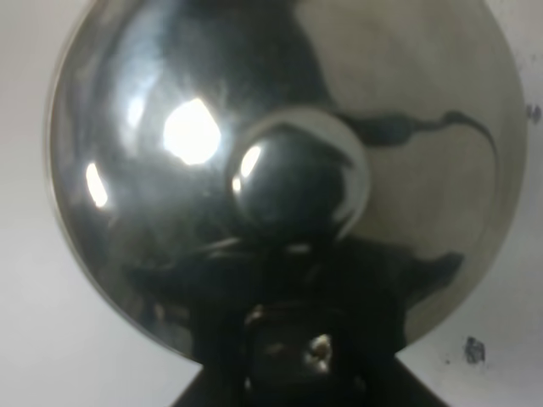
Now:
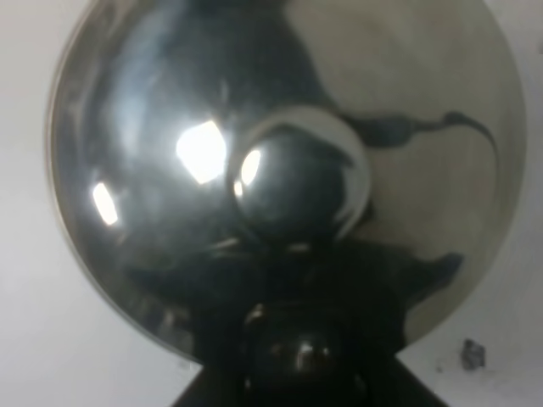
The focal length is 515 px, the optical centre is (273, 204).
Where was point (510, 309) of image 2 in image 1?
[501, 315]
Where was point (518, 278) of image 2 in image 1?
[507, 290]
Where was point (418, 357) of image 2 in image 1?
[425, 351]
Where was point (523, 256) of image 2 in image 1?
[511, 272]
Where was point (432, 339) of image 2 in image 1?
[436, 337]
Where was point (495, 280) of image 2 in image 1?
[488, 290]
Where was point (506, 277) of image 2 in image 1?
[497, 289]
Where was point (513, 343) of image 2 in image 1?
[504, 344]
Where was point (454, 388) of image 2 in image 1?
[454, 379]
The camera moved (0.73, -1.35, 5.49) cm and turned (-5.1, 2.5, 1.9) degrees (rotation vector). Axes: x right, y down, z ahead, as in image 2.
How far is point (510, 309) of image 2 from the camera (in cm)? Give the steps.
Same point in image 1: (501, 315)
Lens distortion: small
Without the rotation = (501, 315) rotated by (5.1, -2.5, -1.9) degrees = (474, 259)
Shift in y = 259 - 309 = -50 px
Pixels from centre = 259 - 204 = 55 px
Depth = (focal length × move down - pixels from centre × move ahead) / shift = (515 × (-1.35) - 55 × 5.49) / (-50) = (-695.25 - 301.95) / (-50) = -997.2 / (-50) = 19.9 cm
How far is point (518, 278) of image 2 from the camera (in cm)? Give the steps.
Same point in image 1: (507, 290)
Lens distortion: small
Without the rotation = (507, 290) rotated by (5.1, -2.5, -1.9) degrees = (480, 235)
Shift in y = 235 - 278 = -43 px
Pixels from centre = 235 - 204 = 31 px
Depth = (focal length × move down - pixels from centre × move ahead) / shift = (515 × (-1.35) - 31 × 5.49) / (-43) = (-695.25 - 170.19) / (-43) = -865.44 / (-43) = 20.1 cm
